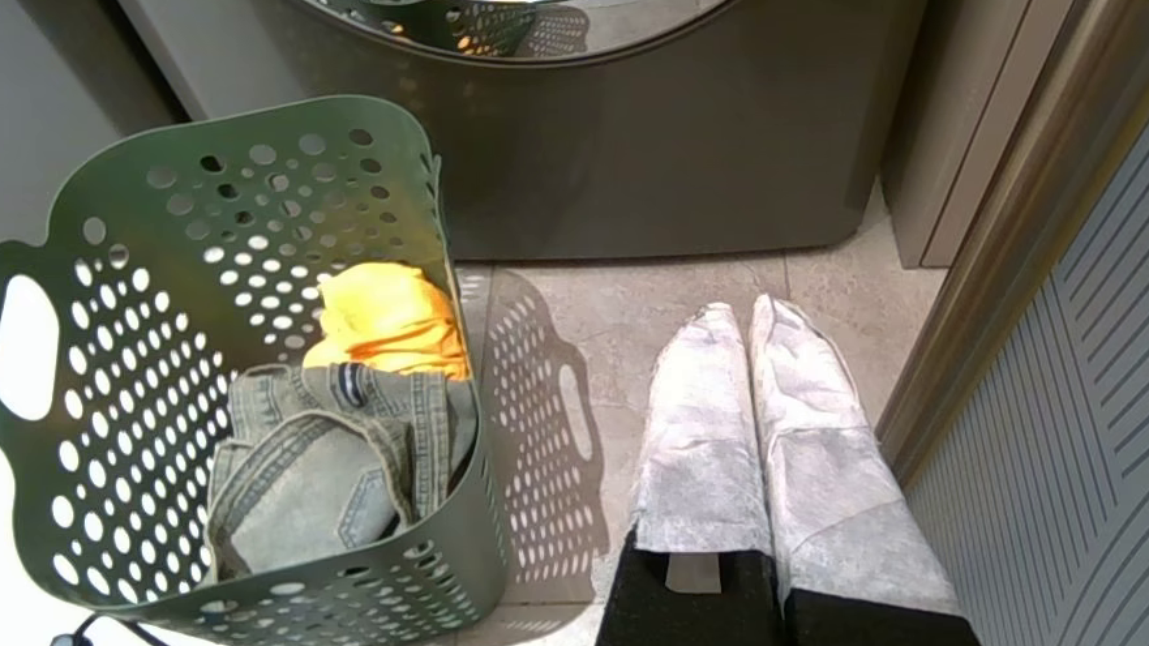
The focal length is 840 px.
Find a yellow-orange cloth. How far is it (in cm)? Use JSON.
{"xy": [390, 324], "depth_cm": 76.0}
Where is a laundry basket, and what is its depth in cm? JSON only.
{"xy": [217, 213], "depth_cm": 70.9}
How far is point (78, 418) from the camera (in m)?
0.564
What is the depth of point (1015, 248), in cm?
42.1
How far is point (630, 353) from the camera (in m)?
0.899
